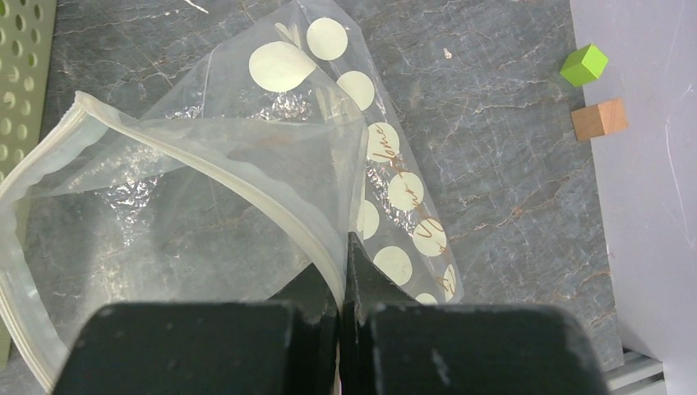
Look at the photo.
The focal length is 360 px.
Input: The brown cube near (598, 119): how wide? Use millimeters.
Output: 29 mm
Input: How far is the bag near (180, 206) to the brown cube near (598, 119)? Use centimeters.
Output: 36.8 cm
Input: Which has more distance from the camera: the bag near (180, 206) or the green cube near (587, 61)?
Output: the green cube
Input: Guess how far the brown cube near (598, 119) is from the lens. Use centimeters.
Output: 32.5 cm
